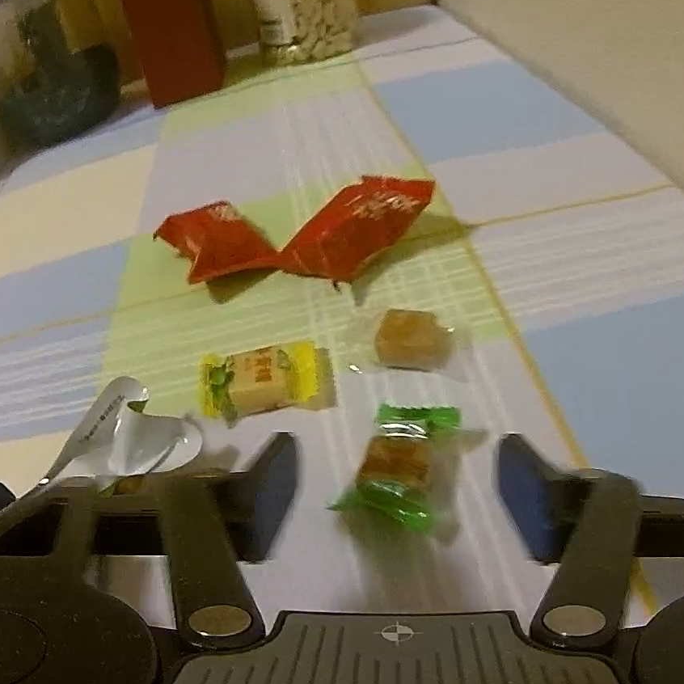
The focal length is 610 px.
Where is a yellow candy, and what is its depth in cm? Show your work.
Position in the image: (265, 377)
Edges: (260, 347), (269, 411)
Span in the image = sqrt((269 - 260)^2 + (411 - 347)^2) = 65 px
Physical span: about 2.4 cm
Depth = focal length * physical span / span in the image = 610 * 2.4 / 65 = 22.5 cm
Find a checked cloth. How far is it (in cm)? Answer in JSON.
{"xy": [601, 390], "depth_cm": 19.8}
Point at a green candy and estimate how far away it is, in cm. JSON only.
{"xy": [399, 466], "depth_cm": 17.3}
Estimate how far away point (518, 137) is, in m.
0.348
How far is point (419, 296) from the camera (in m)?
0.251
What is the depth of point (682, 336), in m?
0.210
